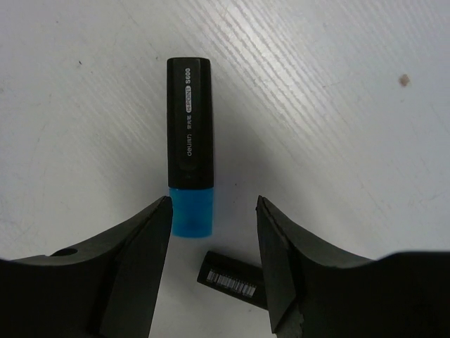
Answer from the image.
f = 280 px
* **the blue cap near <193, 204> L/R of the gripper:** left
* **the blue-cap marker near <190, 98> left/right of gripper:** left
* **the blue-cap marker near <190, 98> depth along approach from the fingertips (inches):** 1.8
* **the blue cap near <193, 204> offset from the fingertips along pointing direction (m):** 0.008
